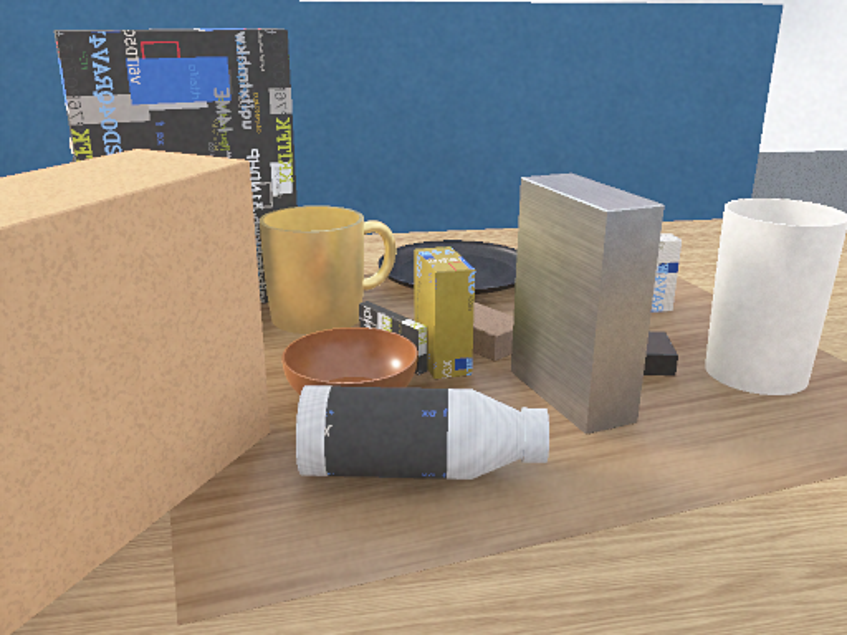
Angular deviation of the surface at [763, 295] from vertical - 2°
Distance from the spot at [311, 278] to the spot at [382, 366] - 10.2cm
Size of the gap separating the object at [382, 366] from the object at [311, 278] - 6.4cm
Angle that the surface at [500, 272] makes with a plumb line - 90°
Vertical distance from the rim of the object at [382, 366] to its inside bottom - 2.9cm
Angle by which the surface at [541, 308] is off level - 90°
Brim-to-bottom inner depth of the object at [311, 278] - 8.3cm
